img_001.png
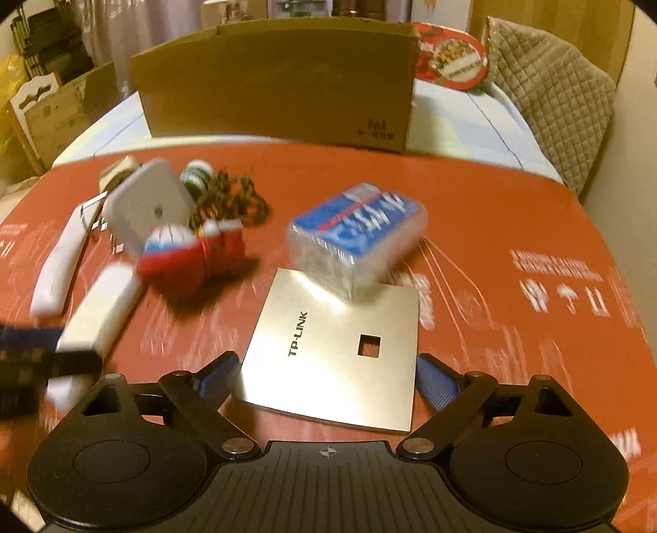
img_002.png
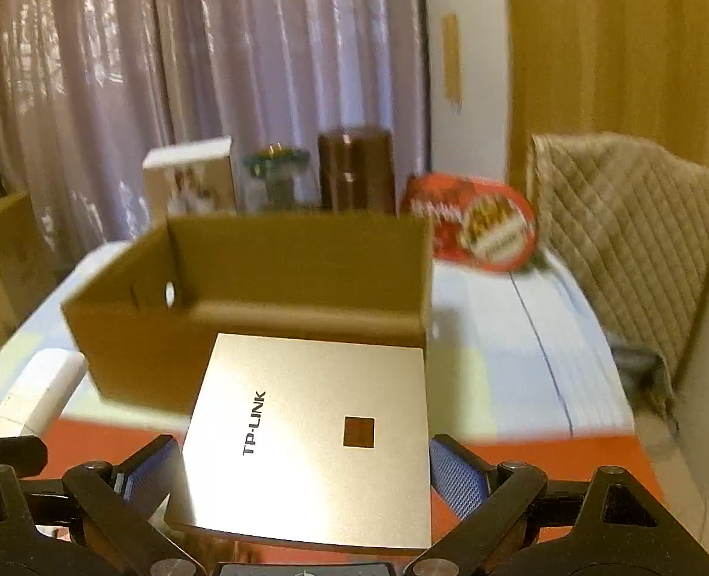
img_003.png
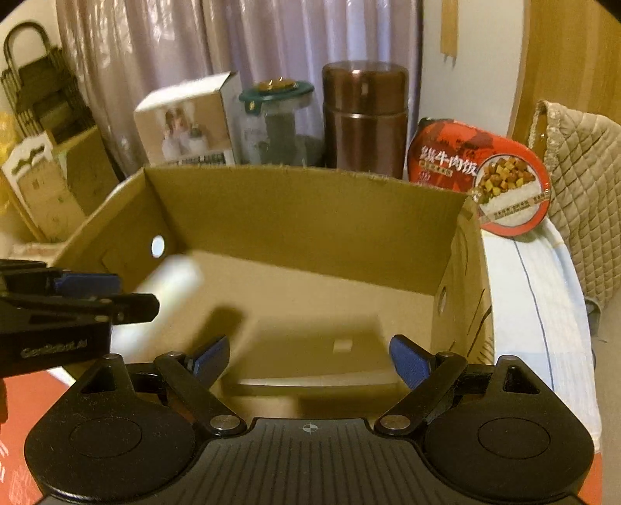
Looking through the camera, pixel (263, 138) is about 34.6 cm away.
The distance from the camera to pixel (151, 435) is 4.7 cm.
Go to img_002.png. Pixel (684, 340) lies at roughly 74.0 cm from the camera.
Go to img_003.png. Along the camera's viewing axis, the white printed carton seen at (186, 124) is 32.2 cm out.
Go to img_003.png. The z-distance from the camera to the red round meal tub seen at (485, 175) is 31.2 cm.
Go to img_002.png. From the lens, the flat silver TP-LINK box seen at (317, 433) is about 12.2 cm away.
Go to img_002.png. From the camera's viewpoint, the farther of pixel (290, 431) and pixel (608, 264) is pixel (608, 264).
